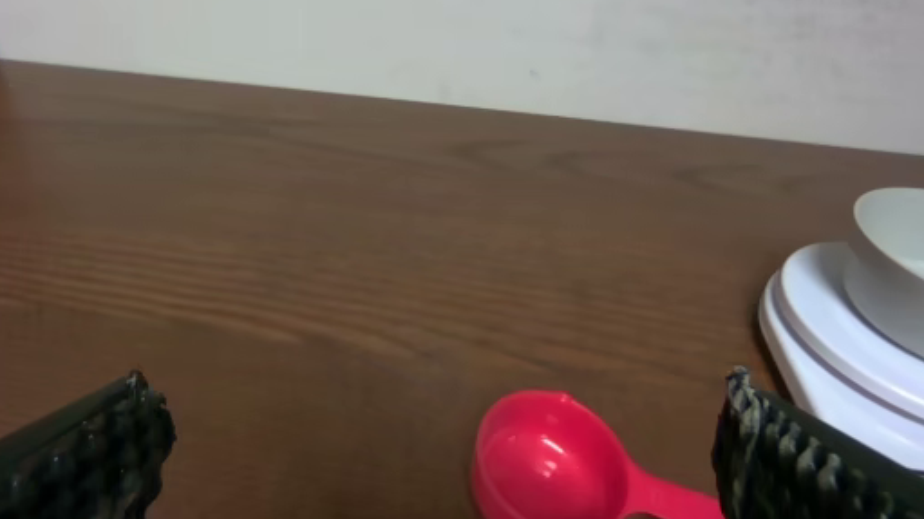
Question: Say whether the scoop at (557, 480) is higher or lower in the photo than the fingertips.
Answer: lower

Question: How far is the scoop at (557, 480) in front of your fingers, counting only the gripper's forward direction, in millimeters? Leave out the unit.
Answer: 104

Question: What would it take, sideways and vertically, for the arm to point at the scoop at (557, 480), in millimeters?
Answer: 48 to the right; 142 down

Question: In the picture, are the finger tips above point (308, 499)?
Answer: yes

